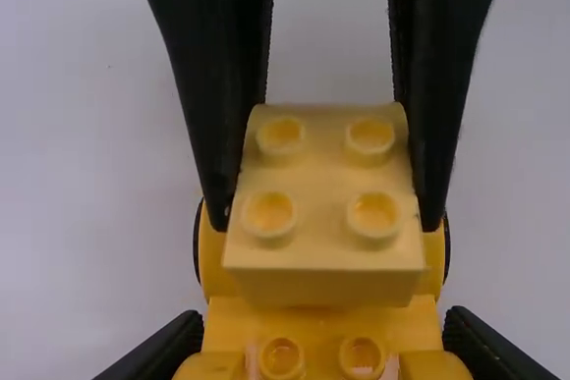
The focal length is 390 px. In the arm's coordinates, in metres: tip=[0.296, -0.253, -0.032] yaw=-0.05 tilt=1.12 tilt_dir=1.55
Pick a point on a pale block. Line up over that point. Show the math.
Pale block: at (319, 207)
Where the gripper would land: (324, 330)
Gap right in the image ≈ 0.001 m
Gap up in the image ≈ 0.010 m
Image right, in the arm's axes = (cos(yaw), sin(yaw)) = (cos(-0.05), sin(-0.05)) = (0.999, -0.050)
Image up, in the arm's axes = (-sin(yaw), cos(yaw)) = (0.050, 0.999)
Move = gap right × image right + gap up × image up = 0.001 × (0.999, -0.050) + 0.010 × (0.050, 0.999) = (0.001, 0.010) m
Goal = tip + move = (0.296, -0.253) + (0.001, 0.010) = (0.297, -0.243) m
Length of the move = √(0.001² + 0.010²) = 0.010 m
Lined up already (within 0.02 m)? 0.010 < 0.02, so yes
